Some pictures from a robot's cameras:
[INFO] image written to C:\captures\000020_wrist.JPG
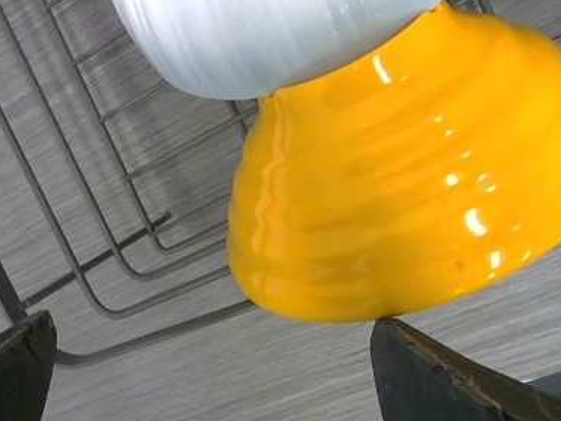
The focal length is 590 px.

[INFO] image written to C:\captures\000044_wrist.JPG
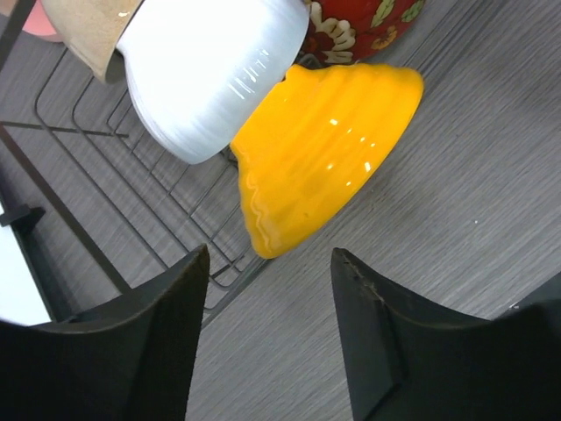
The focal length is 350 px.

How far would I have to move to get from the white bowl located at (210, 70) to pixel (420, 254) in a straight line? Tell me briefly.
Close to 19.2 centimetres.
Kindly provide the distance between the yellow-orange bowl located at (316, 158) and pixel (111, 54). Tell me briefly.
Close to 12.4 centimetres.
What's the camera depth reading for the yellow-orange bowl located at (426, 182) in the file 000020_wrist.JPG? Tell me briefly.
About 14.2 centimetres from the camera.
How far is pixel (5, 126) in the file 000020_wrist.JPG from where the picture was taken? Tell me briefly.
Around 27.6 centimetres.
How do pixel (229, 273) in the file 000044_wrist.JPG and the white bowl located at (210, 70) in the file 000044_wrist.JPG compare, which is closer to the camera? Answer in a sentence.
The white bowl located at (210, 70) in the file 000044_wrist.JPG is nearer.
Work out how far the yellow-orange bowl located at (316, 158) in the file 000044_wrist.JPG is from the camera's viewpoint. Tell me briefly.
15.2 centimetres from the camera.
